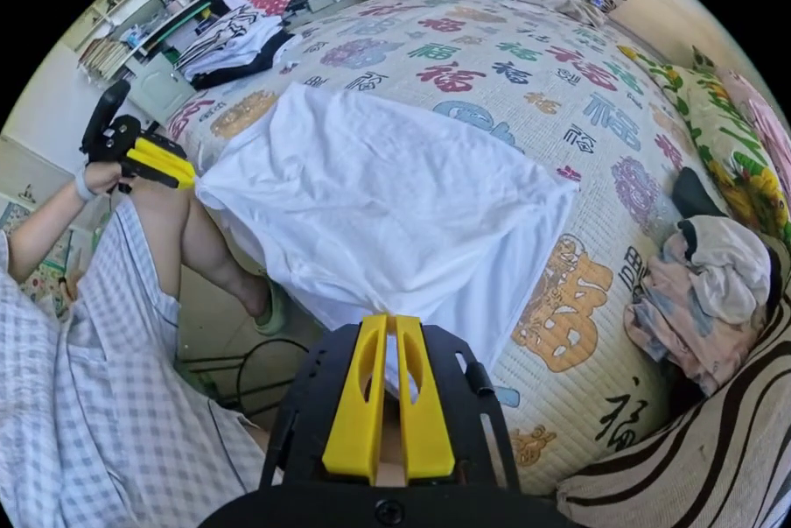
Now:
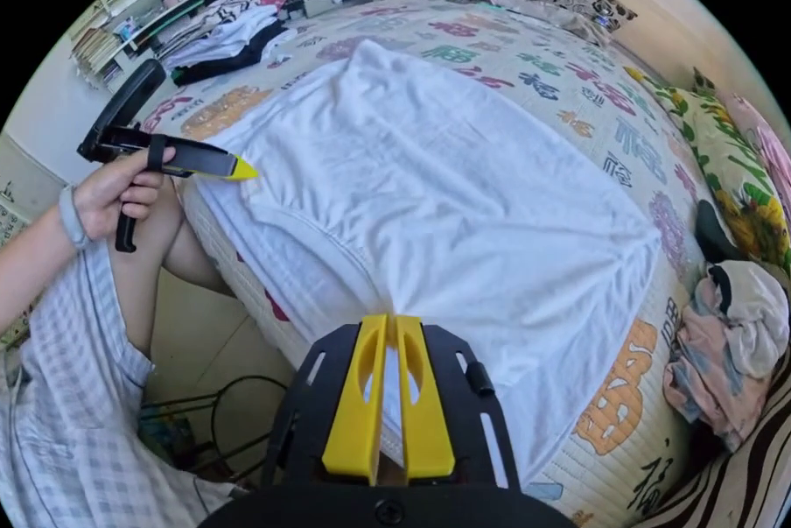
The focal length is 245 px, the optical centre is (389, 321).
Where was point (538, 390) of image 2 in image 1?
[485, 304]
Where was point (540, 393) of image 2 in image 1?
[486, 306]
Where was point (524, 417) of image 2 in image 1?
[474, 324]
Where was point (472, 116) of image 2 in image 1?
[445, 105]
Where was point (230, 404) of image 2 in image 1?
[255, 365]
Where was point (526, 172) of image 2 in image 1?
[484, 146]
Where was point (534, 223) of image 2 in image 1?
[486, 184]
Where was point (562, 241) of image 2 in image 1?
[510, 196]
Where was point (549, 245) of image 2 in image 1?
[498, 199]
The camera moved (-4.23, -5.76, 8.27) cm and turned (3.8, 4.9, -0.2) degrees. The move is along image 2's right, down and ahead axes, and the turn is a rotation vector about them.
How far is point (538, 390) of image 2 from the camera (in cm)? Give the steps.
Match in image 1: (485, 304)
Lens distortion: too large to triangulate
Estimated depth ≈ 17.6 cm
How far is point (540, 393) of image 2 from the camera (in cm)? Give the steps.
Match in image 1: (486, 306)
Lens distortion: too large to triangulate
Estimated depth ≈ 17.5 cm
